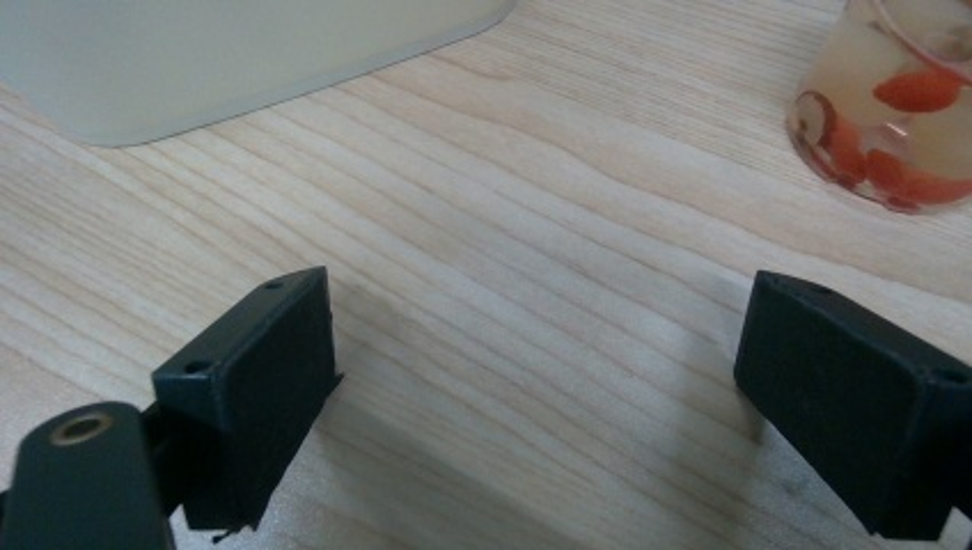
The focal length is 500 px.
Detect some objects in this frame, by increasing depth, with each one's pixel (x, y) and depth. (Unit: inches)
clear cup with strawberries: [883, 113]; 4.1 in
white plastic container: [104, 72]; 4.4 in

